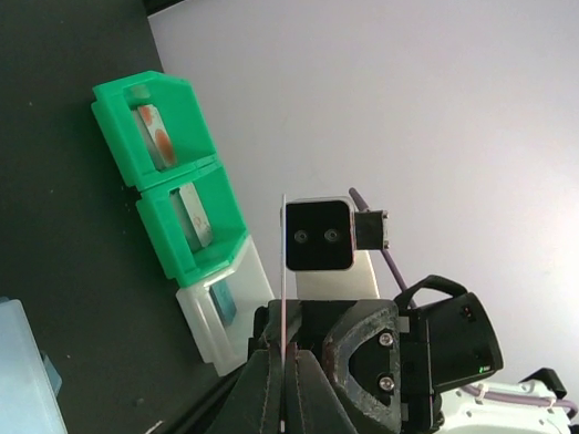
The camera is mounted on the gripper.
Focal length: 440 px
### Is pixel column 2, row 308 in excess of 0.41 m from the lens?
No.

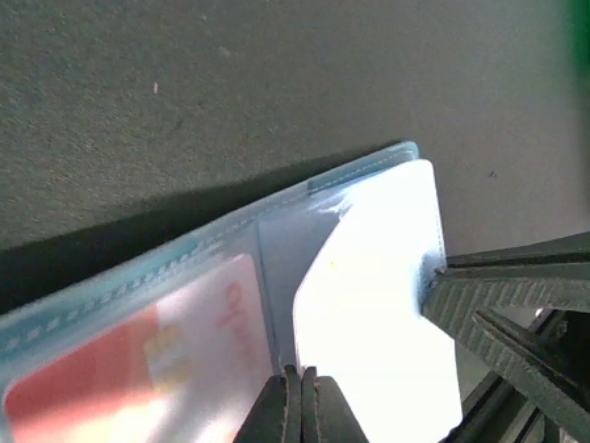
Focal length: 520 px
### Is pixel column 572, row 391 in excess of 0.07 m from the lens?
Yes.

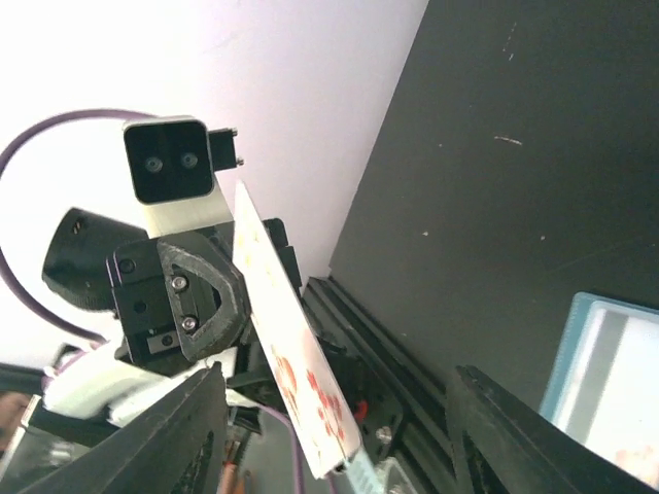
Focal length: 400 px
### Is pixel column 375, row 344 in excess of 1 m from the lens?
No.

